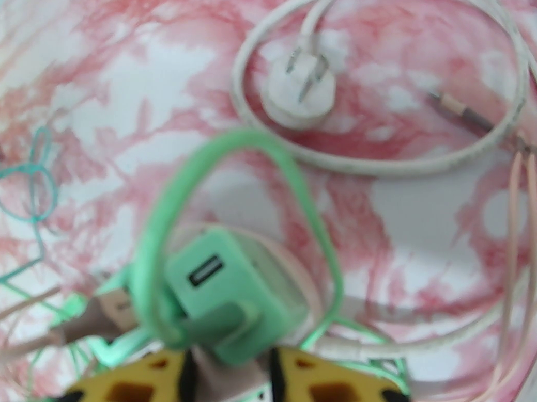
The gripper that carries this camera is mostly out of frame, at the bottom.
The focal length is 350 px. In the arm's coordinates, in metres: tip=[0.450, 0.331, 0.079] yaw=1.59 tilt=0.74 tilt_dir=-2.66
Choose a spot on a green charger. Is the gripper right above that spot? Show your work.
Green charger: at (233, 296)
Going straight down, the gripper lands at: (244, 364)
Offset right in the image: about -0.003 m
Offset up in the image: about 0.021 m
Image right, in the arm's axes = (cos(yaw), sin(yaw)) = (cos(1.59), sin(1.59)) = (-0.019, 1.000)
Image up, in the arm's axes = (-sin(yaw), cos(yaw)) = (-1.000, -0.019)
Move = offset right * image right + offset up * image up = -0.003 * (-0.019, 1.000) + 0.021 * (-1.000, -0.019) = (-0.021, -0.003) m
Goal = tip + move = (0.450, 0.331) + (-0.021, -0.003) = (0.429, 0.328) m
Length of the move = sqrt((-0.021)^2 + (-0.003)^2) = 0.021 m
Lined up (within 0.02 m)? 0.021 >= 0.02, so no
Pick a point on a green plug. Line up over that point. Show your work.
Green plug: at (242, 316)
Going straight down, the gripper lands at: (244, 364)
Offset right in the image: about 0.001 m
Offset up in the image: about 0.016 m
Image right, in the arm's axes = (cos(yaw), sin(yaw)) = (cos(1.59), sin(1.59)) = (-0.019, 1.000)
Image up, in the arm's axes = (-sin(yaw), cos(yaw)) = (-1.000, -0.019)
Move = offset right * image right + offset up * image up = 0.001 * (-0.019, 1.000) + 0.016 * (-1.000, -0.019) = (-0.016, 0.001) m
Goal = tip + move = (0.450, 0.331) + (-0.016, 0.001) = (0.434, 0.332) m
Length of the move = sqrt((-0.016)^2 + 0.001^2) = 0.016 m
Already lined up (within 0.02 m)? 0.016 < 0.02, so yes
